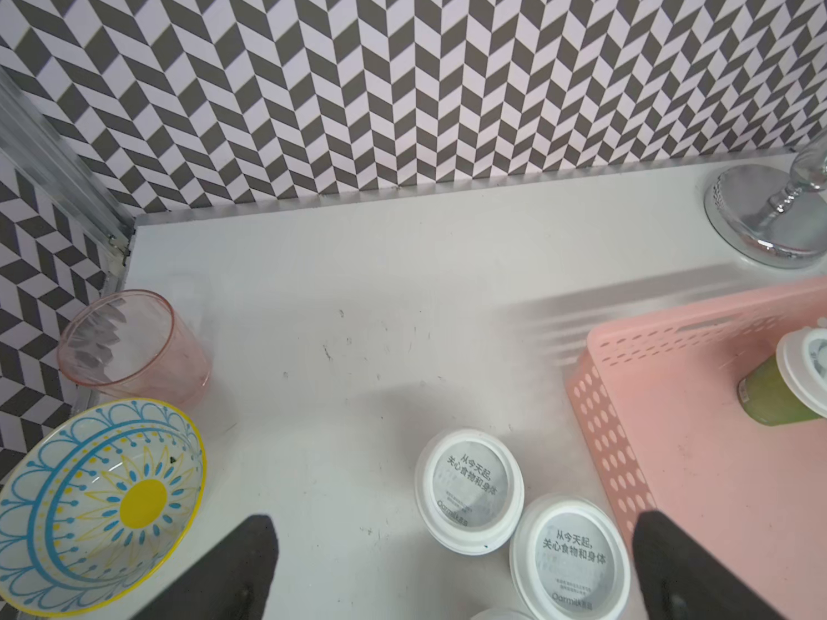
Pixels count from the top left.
the patterned bowl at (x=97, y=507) ahead of fingertips along the gripper's pointing direction ... 0.117 m
the patterned bowl left/right of gripper ... Left
